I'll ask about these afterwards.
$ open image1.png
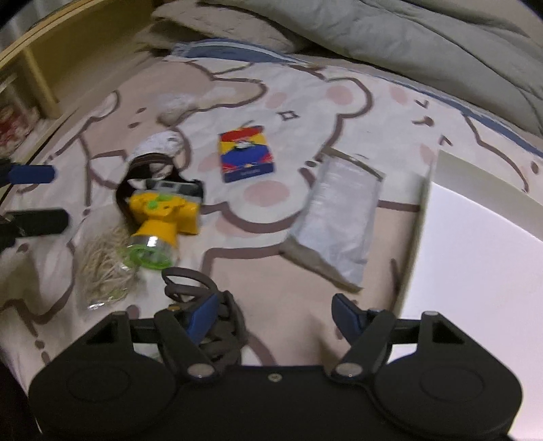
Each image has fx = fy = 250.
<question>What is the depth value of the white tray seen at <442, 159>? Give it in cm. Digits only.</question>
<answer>23.6</answer>
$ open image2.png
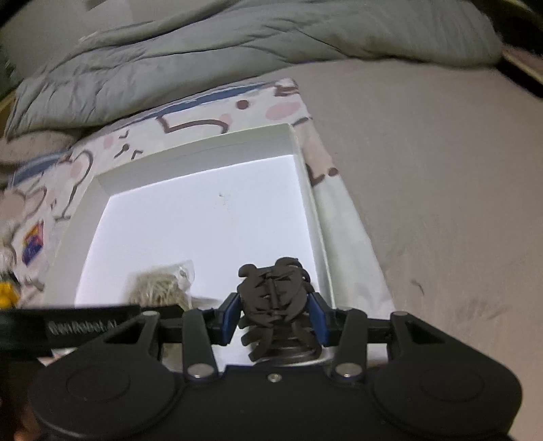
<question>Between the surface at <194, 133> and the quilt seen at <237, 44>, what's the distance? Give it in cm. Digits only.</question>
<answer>33.7</answer>
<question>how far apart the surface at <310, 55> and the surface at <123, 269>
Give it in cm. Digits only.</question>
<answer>66.2</answer>
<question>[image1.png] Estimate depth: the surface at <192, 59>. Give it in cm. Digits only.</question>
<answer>47.7</answer>
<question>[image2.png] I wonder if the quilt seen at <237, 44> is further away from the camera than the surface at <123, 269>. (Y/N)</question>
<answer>Y</answer>
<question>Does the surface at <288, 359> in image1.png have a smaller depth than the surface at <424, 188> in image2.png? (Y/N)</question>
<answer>Y</answer>
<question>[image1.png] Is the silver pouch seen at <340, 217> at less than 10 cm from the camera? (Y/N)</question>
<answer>N</answer>
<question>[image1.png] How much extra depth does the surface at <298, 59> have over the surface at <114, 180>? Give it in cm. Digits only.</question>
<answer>18.1</answer>
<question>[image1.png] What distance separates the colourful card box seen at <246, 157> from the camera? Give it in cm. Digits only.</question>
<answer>28.8</answer>
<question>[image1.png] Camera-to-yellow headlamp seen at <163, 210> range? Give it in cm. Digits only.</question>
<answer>21.7</answer>
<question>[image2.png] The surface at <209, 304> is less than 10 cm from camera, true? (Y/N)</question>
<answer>N</answer>
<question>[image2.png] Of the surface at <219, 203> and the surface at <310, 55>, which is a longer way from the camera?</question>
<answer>surface at <310, 55></answer>
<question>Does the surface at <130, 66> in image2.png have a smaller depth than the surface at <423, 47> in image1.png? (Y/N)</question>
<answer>N</answer>
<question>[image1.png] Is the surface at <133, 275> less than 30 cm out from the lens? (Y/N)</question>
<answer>Y</answer>
